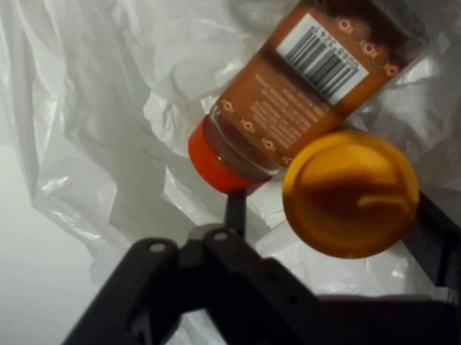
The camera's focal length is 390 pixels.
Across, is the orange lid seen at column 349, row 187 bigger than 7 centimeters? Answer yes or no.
No.
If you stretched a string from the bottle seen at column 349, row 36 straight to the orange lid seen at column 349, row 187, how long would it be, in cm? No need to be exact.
5 centimeters.
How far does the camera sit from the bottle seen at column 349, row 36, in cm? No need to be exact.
13 centimeters.
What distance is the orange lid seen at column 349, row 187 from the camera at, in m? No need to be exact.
0.14 meters.
